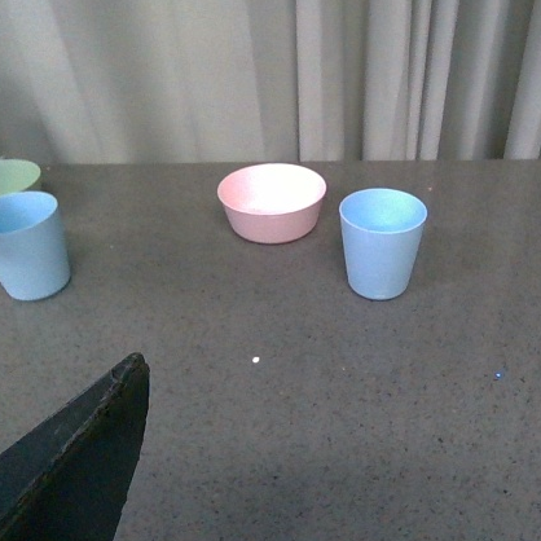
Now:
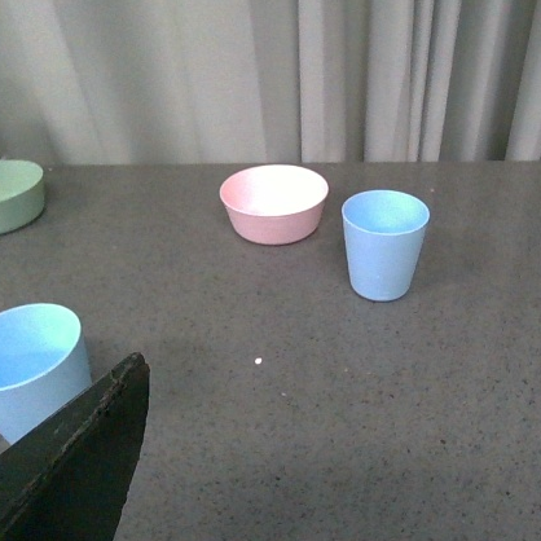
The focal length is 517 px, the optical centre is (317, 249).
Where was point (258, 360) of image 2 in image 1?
[255, 359]
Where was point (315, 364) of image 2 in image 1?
[312, 363]
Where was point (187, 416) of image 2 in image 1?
[184, 415]
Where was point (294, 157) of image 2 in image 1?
[292, 155]
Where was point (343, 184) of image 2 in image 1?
[341, 182]
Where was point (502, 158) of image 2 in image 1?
[501, 156]
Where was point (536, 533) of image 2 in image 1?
[533, 531]
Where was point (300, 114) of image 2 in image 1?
[299, 113]
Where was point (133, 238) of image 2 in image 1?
[131, 238]
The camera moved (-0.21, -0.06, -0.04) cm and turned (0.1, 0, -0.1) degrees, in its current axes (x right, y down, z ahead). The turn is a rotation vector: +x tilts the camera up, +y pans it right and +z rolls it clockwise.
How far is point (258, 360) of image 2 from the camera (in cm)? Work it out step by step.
Same point in image 1: (255, 359)
Lens distortion: small
Corrected for the turn = (255, 359) rotated by (-0.1, 0, 0.1) degrees = (255, 360)
Parallax in x = 255 - 258 = -3 px, too small to triangulate
Depth by eye ≈ 41.6 cm
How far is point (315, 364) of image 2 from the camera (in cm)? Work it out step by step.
Same point in image 1: (312, 363)
Lens distortion: small
Corrected for the turn = (312, 363) rotated by (-0.1, 0, 0.1) degrees = (312, 364)
Parallax in x = 312 - 315 = -3 px, too small to triangulate
Depth by eye ≈ 41.3 cm
